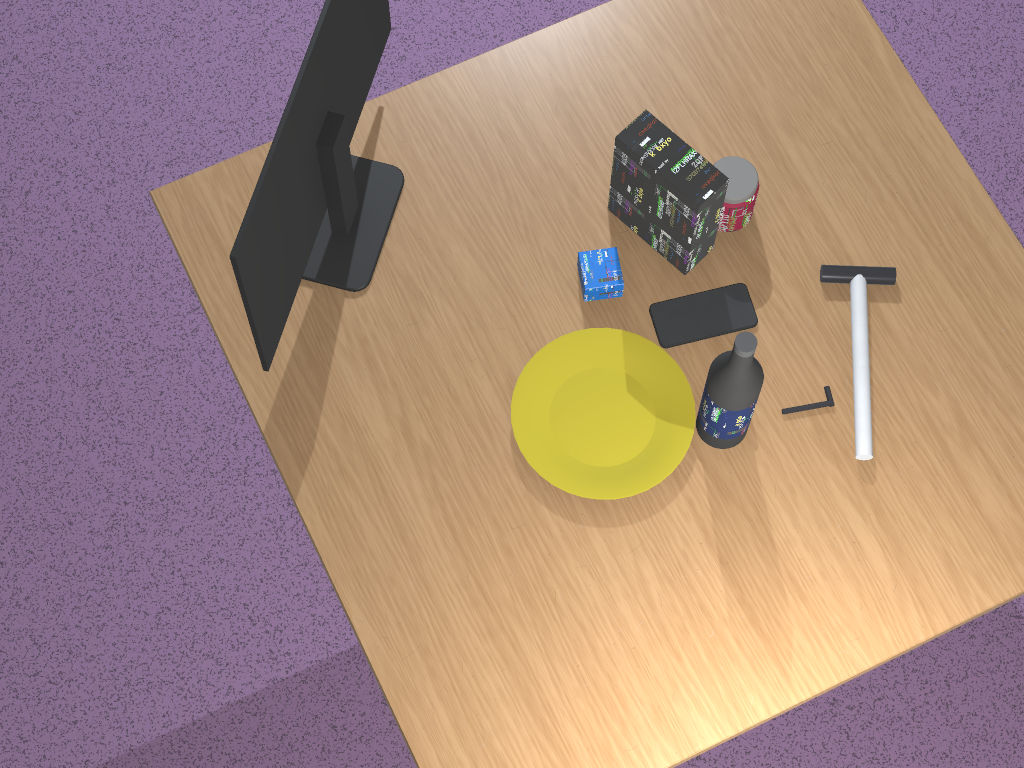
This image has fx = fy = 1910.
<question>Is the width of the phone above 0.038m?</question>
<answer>yes</answer>
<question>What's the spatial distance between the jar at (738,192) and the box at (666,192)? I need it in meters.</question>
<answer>0.15m</answer>
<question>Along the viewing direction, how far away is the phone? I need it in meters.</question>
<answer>2.85m</answer>
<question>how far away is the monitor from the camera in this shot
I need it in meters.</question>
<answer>2.72m</answer>
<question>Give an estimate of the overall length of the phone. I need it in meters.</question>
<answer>0.15m</answer>
